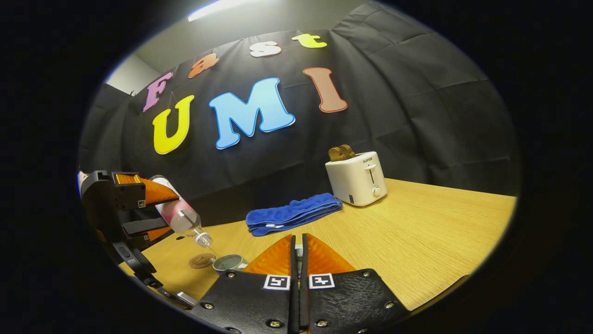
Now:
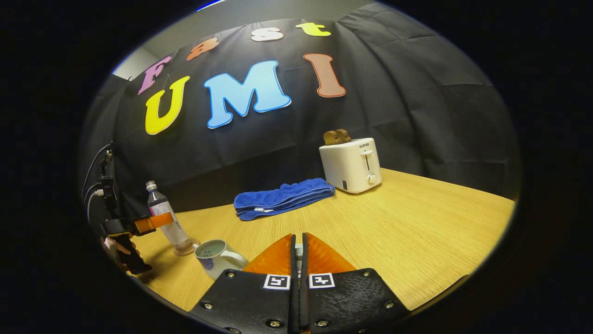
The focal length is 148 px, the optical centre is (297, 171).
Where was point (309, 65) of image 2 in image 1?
[309, 80]
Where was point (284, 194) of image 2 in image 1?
[293, 210]
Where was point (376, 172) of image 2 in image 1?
[381, 185]
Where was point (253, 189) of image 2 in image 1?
[263, 206]
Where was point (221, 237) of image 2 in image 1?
[236, 251]
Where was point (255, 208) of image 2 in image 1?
[267, 225]
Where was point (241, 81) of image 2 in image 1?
[245, 101]
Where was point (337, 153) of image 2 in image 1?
[342, 169]
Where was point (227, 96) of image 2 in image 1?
[233, 116]
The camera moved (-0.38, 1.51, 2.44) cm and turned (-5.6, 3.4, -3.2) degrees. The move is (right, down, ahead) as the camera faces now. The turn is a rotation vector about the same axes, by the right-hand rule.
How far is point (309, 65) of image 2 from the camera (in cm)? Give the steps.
In image 1: (309, 80)
Lens distortion: too large to triangulate
Depth by eye ≈ 57.8 cm
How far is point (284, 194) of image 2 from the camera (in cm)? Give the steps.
In image 1: (293, 210)
Lens distortion: too large to triangulate
Depth by eye ≈ 48.5 cm
